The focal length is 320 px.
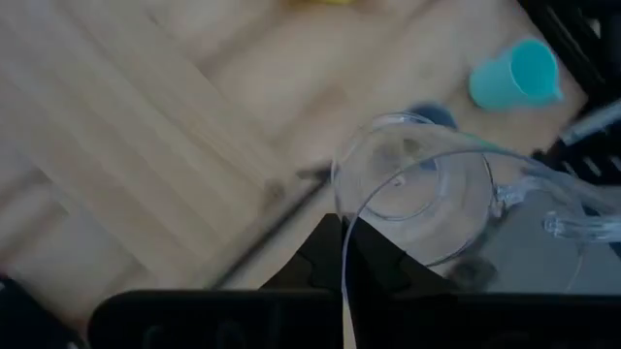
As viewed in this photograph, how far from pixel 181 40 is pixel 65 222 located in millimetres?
267

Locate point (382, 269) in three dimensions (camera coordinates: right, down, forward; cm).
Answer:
(1.5, 2.0, 6.8)

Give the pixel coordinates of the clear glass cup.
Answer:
(412, 189)

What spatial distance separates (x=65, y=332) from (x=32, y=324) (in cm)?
3.2

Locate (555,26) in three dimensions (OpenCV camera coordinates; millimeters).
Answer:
(438, -273, 560)

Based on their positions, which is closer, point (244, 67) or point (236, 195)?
point (236, 195)

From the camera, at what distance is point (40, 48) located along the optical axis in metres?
0.333

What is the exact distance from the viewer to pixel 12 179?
1.170 feet

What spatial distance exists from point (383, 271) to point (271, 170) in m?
0.333

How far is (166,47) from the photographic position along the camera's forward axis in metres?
0.367

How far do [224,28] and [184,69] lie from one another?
9.8cm

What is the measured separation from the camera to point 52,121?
0.333 metres

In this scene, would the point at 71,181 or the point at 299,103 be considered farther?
the point at 299,103

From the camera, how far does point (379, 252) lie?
75 millimetres

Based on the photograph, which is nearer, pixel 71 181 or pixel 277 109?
pixel 71 181

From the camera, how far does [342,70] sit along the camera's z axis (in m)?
0.468

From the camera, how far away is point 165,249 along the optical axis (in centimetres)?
35.6

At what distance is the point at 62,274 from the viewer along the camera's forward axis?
0.364 m
